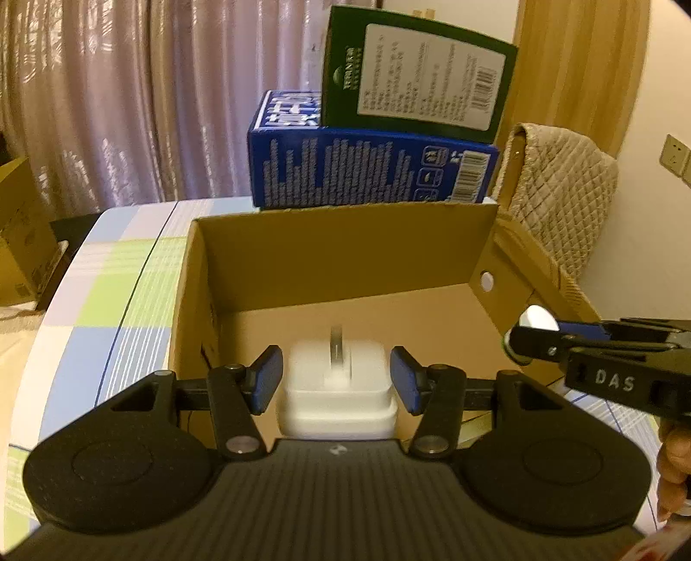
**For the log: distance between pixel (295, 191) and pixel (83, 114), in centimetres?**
approx. 134.1 centimetres

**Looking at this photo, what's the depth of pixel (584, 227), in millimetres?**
approx. 657 millimetres

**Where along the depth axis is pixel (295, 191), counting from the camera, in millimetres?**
approx. 333 millimetres

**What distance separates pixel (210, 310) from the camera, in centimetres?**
approx. 30.1 centimetres

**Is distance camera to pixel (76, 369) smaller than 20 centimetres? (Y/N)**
N

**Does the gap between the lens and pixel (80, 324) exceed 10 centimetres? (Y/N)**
Y

